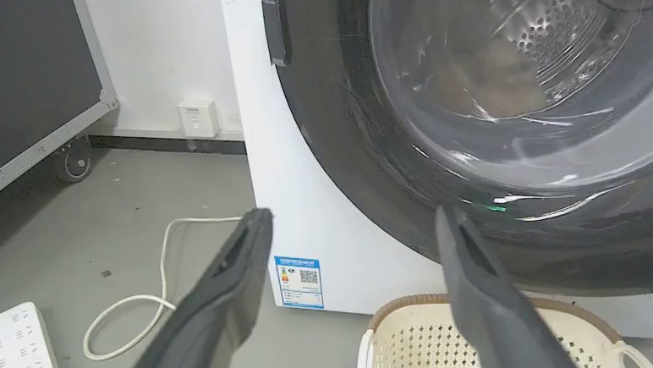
1. Is pixel (x=233, y=182) or pixel (x=318, y=67) the nearer one? Answer in a sentence.
Comparing how far pixel (x=233, y=182) and pixel (x=318, y=67) are from the camera, the nearer is pixel (x=318, y=67).
2. Kindly provide the distance between pixel (x=23, y=264) and pixel (x=2, y=359). No need to be exact. Answer in a sentence.
A string stretched from pixel (x=23, y=264) to pixel (x=2, y=359) would measure 29 cm.
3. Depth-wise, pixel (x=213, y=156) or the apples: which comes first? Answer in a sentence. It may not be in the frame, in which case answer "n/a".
n/a
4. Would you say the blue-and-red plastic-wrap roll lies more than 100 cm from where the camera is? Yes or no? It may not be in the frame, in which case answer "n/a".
n/a
5. What distance separates pixel (x=93, y=34) from the perforated steel drum seen at (x=556, y=26)? No need to be exact. Answer in a sentence. It may not be in the frame, in which case answer "n/a".
The real-world distance between pixel (x=93, y=34) and the perforated steel drum seen at (x=556, y=26) is approximately 111 cm.
